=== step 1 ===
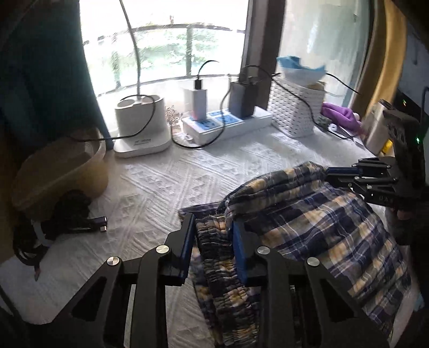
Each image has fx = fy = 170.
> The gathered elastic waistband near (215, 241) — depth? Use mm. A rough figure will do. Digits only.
143
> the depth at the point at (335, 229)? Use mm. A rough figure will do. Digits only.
135
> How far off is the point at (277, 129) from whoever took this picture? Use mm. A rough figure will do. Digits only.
326
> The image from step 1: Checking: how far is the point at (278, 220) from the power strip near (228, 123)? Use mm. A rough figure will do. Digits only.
188
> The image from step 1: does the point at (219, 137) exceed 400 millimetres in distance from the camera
no
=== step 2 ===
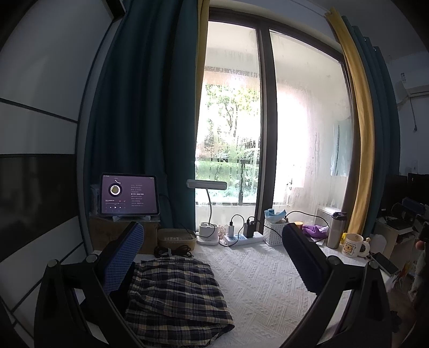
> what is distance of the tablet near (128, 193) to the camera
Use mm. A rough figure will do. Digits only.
575
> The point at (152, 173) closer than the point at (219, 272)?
no
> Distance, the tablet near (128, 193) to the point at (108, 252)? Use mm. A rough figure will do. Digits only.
568
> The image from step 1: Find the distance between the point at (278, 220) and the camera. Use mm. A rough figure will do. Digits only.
152
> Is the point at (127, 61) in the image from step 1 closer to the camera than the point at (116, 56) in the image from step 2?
no
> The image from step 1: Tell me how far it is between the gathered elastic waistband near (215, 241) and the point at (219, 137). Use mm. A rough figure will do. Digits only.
180
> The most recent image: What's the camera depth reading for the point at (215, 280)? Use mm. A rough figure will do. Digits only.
415
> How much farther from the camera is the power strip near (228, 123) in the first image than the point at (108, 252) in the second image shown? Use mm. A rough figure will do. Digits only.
202
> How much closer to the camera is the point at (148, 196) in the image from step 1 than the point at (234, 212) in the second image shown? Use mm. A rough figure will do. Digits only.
638
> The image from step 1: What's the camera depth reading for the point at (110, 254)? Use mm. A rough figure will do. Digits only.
128
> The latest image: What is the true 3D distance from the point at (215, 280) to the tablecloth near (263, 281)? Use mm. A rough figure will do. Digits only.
160
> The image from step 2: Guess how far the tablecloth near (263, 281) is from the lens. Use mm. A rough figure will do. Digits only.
437
